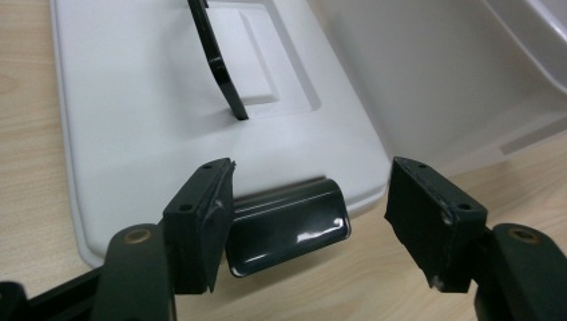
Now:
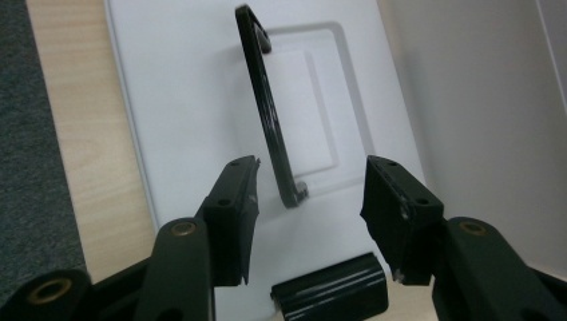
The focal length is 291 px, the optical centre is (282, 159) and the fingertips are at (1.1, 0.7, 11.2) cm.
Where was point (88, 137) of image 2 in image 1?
[5, 72]
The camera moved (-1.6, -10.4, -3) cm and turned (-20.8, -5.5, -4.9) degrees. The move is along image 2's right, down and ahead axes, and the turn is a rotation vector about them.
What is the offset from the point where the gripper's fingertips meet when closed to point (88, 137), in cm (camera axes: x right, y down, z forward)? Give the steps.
Match in image 1: (5, 72)
Lens distortion: small
With the camera's turn undone = (5, 72) rotated by (20.8, 5.5, 4.9) degrees = (18, -76)
Parallax in y = -76 - 137 = -213 px
Pixels from centre = -76 - 159 = -235 px
Depth = (focal length × move down - pixels from centre × move ahead) / parallax = (291 × (-10.4) - (-235) × (-3)) / (-213) = (-3026.4 - 705) / (-213) = -3731.4 / (-213) = 17.5 cm
Right of the camera = (x - centre x) × depth / focal length = (88 - 282) × 17.5 / 291 = -11.7 cm
Down from the camera = (y - centre y) × depth / focal length = (137 - 159) × 17.5 / 291 = -1.3 cm
Offset = (right, down, depth) - fingertips = (-11.7, -1.3, 17.5) - (1.1, 0.7, 11.2) = (-12.8, -2.0, 6.3) cm
Between the fingers? no
